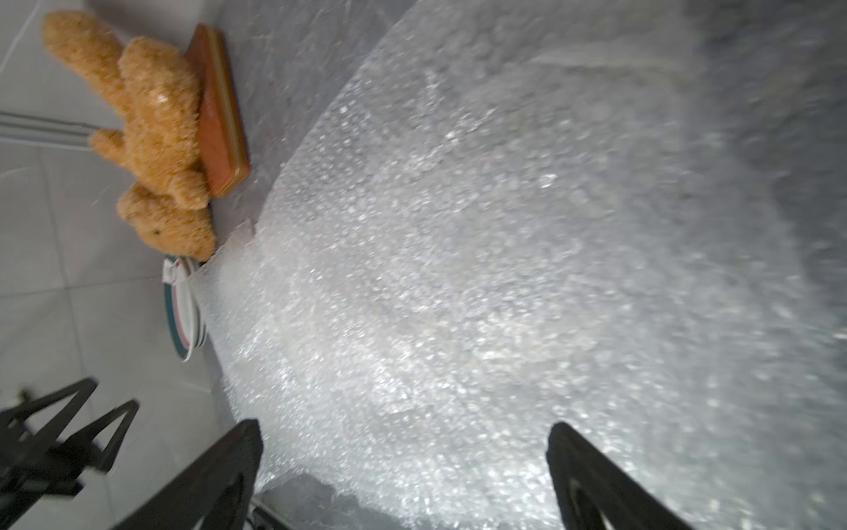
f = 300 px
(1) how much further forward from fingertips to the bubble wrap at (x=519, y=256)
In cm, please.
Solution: 10.8
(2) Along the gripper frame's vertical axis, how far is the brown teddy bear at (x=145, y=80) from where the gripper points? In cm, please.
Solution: up 11.3
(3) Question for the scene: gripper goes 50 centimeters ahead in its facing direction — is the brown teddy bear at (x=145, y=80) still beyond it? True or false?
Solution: false
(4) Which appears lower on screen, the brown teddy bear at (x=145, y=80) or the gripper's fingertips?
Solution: the gripper's fingertips
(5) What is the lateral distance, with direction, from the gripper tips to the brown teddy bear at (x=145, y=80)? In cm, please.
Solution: left 29.8
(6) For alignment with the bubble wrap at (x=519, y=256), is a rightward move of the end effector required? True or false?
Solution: true
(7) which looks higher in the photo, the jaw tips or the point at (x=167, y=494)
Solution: the jaw tips
